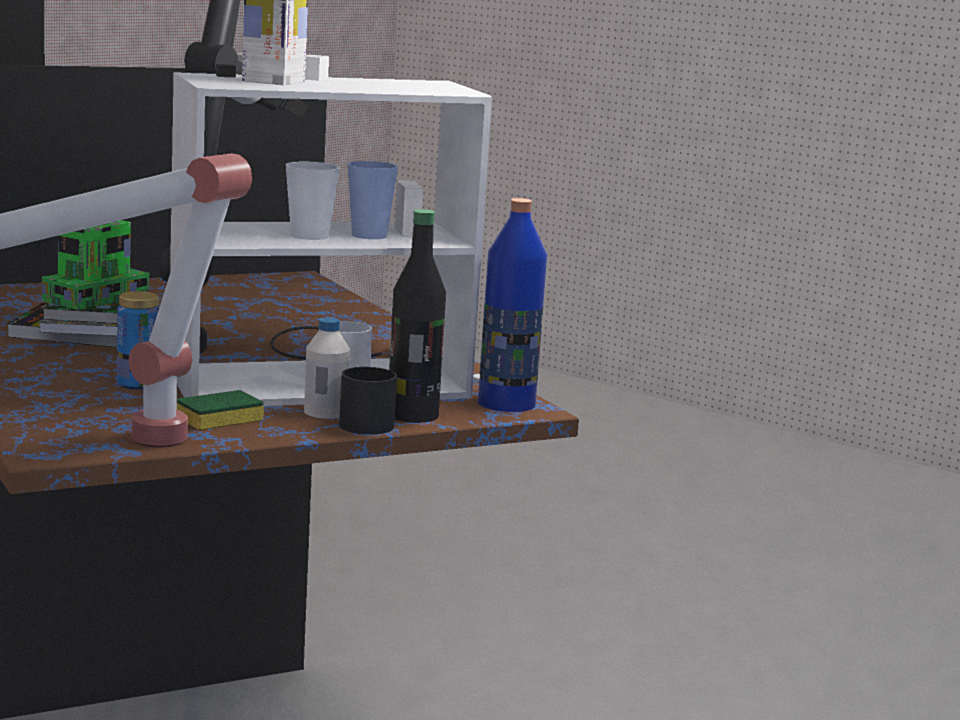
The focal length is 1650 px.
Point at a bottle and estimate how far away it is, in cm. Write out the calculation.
Position in the image: (418, 328)
Opposite edges: (412, 422), (424, 209)
Size in pixels = sqrt((424 - 412)^2 + (422 - 209)^2) = 213 px
Physical size ≈ 30.5 cm
Depth = focal length * physical size / size in pixels = 1650 * 30.5 / 213 = 236.3 cm
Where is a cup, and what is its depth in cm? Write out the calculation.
Position in the image: (371, 197)
Opposite edges: (350, 200), (392, 200)
Size in pixels = 392 - 350 = 42 px
Physical size ≈ 6.2 cm
Depth = focal length * physical size / size in pixels = 1650 * 6.2 / 42 = 243.6 cm
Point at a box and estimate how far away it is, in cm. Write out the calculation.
Position in the image: (91, 291)
Opposite edges: (42, 294), (148, 285)
Size in pixels = sqrt((148 - 42)^2 + (294 - 285)^2) = 106 px
Physical size ≈ 17.4 cm
Depth = focal length * physical size / size in pixels = 1650 * 17.4 / 106 = 270.8 cm
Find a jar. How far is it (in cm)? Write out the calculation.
Position in the image: (133, 330)
Opposite edges: (125, 387), (141, 291)
Size in pixels = sqrt((141 - 125)^2 + (387 - 291)^2) = 97 px
Physical size ≈ 14.4 cm
Depth = focal length * physical size / size in pixels = 1650 * 14.4 / 97 = 244.9 cm
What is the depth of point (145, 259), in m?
3.141
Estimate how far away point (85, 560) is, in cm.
324.3
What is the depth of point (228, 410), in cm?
228.9
